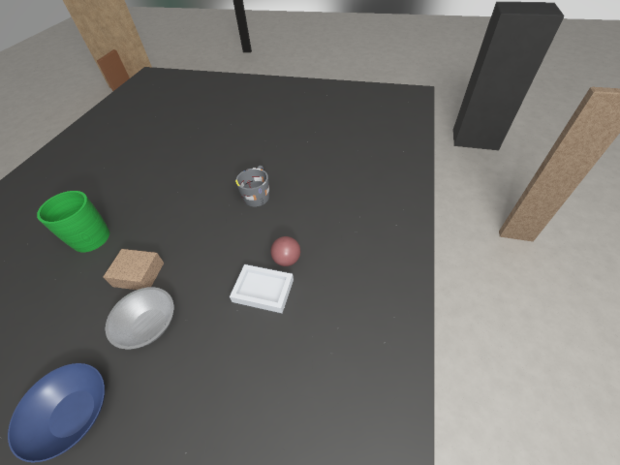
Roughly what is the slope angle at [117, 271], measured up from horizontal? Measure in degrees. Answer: ~0 degrees
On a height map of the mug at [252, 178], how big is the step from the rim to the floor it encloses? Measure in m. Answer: ~0.05 m
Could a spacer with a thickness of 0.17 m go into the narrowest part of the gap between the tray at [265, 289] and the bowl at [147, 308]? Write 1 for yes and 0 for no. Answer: 0
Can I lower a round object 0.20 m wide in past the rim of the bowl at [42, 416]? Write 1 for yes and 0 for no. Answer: 0
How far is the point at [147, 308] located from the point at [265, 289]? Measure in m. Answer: ~0.21 m
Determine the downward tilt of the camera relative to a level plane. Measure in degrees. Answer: ~50 degrees
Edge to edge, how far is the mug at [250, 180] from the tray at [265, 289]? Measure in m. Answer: ~0.17 m
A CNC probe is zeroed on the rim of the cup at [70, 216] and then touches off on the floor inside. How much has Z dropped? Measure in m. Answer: ~0.10 m
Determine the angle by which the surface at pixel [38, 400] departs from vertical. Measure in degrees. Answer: ~43 degrees
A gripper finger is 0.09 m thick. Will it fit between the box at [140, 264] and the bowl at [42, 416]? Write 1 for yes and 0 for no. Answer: 1
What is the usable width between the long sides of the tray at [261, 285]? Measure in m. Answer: ~0.05 m
